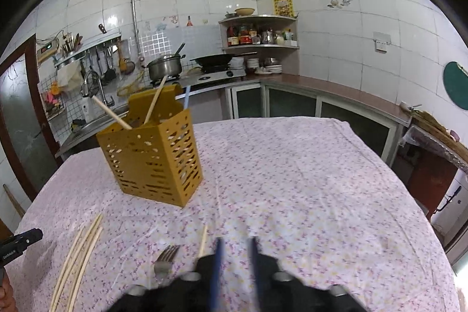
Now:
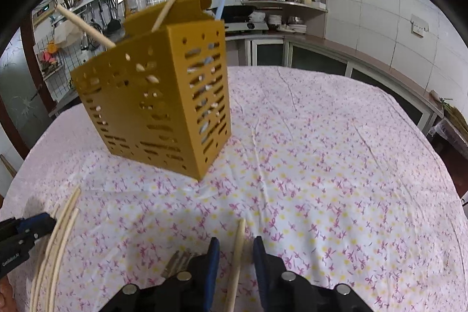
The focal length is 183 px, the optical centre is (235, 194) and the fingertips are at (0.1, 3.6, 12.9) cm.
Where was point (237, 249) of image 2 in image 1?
[202, 241]
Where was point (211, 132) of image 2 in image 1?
[188, 178]
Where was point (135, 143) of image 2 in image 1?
[142, 185]
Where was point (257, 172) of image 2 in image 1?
[216, 199]
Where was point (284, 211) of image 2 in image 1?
[230, 220]
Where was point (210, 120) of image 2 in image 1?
[187, 170]
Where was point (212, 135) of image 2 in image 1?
[189, 179]
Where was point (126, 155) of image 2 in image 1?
[135, 193]
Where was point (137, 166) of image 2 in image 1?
[143, 200]
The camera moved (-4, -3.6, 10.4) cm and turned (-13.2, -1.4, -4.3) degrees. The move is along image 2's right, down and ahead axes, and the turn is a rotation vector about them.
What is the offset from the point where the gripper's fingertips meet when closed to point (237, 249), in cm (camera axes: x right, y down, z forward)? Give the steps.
Same point in image 1: (202, 241)
Lens distortion: small
Without the rotation = (202, 241) rotated by (13.2, 1.4, 4.3) degrees = (206, 195)
Shift in y = 195 - 249 = -54 px
Pixels from centre = 195 - 194 = 1 px
Depth = (focal length * move down - pixels from centre * move ahead) / shift = (183 * (-3.6) - 1 * 10.4) / (-54) = (-658.8 - 10.4) / (-54) = -669.2 / (-54) = 12.4 cm
Right of the camera = (x - centre x) * depth / focal length = (237 - 235) * 12.4 / 183 = 0.1 cm
Down from the camera = (y - centre y) * depth / focal length = (249 - 194) * 12.4 / 183 = 3.7 cm
Offset = (right, down, depth) - fingertips = (0.1, 3.7, 12.4) - (0.1, 3.6, 12.9) = (0.0, 0.1, -0.5) cm
If I closed now, would that point be between the fingertips? yes
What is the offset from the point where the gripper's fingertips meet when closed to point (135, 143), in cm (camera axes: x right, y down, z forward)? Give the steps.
Same point in image 1: (142, 185)
Lens distortion: too large to triangulate
Estimated depth ~ 15.9 cm
Right of the camera ~ -10.0 cm
Down from the camera ~ -5.1 cm
Offset = (right, down, depth) - fingertips = (-10.0, -5.1, 15.9) - (0.1, 3.6, 12.9) = (-10.1, -8.7, 3.0) cm
If I closed now, would that point be between the fingertips? no
